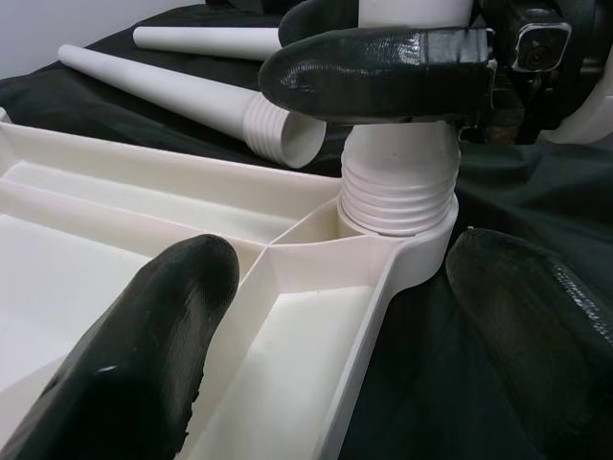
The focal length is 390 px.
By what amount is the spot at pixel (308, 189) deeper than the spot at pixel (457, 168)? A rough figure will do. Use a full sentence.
With the spot at pixel (457, 168) set to zero depth, the spot at pixel (308, 189) sits at 39 mm.
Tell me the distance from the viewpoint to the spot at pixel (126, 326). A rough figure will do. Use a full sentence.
The estimated depth of the spot at pixel (126, 326) from the camera is 60 mm.
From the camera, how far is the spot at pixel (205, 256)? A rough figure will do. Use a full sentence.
Seen from the camera, the spot at pixel (205, 256) lies at a depth of 85 mm.
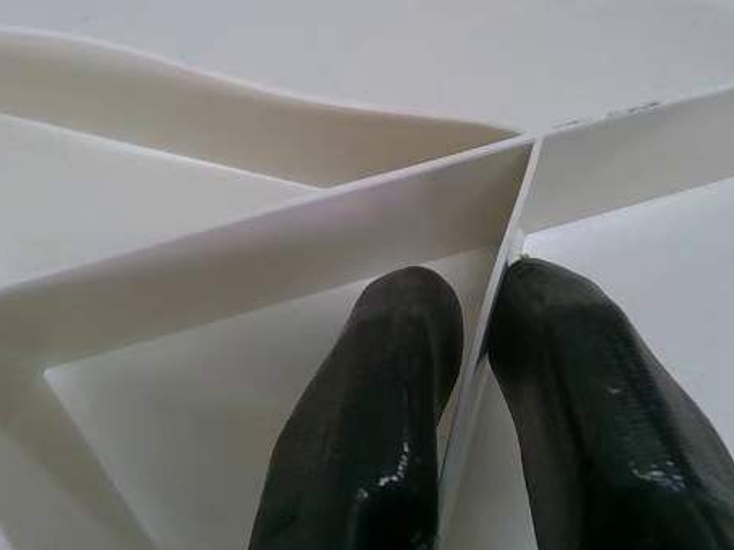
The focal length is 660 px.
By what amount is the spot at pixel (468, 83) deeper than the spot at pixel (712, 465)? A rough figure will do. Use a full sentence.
With the spot at pixel (712, 465) set to zero depth, the spot at pixel (468, 83) sits at 84 mm.
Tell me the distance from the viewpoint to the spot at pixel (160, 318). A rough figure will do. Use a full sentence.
The estimated depth of the spot at pixel (160, 318) from the camera is 118 mm.
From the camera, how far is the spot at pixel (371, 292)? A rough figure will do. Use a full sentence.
Seen from the camera, the spot at pixel (371, 292) lies at a depth of 83 mm.
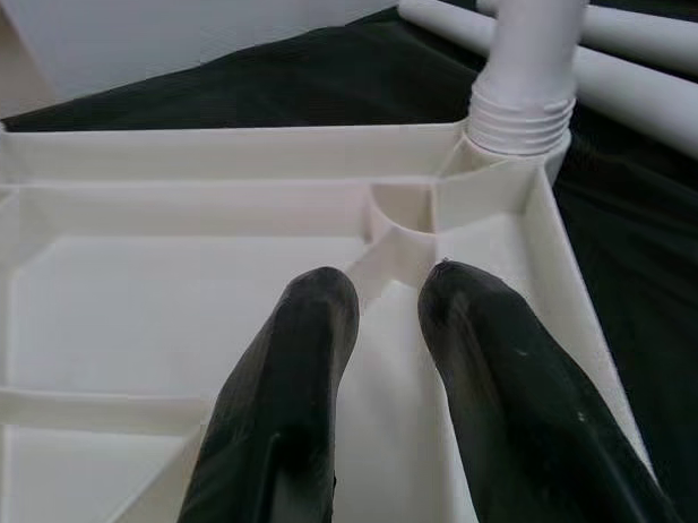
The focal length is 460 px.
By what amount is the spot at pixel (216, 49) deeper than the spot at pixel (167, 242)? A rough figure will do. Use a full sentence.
With the spot at pixel (167, 242) set to zero depth, the spot at pixel (216, 49) sits at 159 mm.
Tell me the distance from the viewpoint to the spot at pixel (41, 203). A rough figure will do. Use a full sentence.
The estimated depth of the spot at pixel (41, 203) from the camera is 227 mm.
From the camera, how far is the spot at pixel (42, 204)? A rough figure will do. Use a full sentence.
Seen from the camera, the spot at pixel (42, 204) lies at a depth of 227 mm.
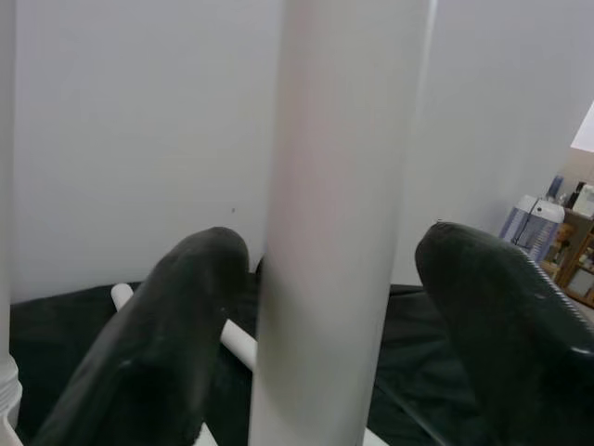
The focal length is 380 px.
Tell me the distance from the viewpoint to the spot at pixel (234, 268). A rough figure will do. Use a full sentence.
The estimated depth of the spot at pixel (234, 268) from the camera is 88 mm.
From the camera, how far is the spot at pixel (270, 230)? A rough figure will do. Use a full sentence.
Seen from the camera, the spot at pixel (270, 230) lies at a depth of 93 mm.
